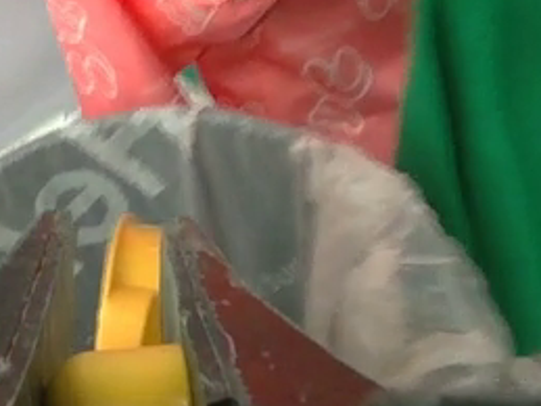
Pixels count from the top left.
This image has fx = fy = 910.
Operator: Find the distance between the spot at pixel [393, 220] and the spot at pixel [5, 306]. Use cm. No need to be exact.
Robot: Approx. 22 cm.
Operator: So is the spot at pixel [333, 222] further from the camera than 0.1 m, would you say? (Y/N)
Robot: Y.
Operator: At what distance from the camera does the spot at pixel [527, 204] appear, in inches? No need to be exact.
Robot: Approx. 15 in.
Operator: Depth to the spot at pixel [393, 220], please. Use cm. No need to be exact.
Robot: Approx. 31 cm.
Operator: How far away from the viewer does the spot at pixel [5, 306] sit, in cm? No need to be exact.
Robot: Approx. 10 cm.
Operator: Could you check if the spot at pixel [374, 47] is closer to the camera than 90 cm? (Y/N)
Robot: Y.
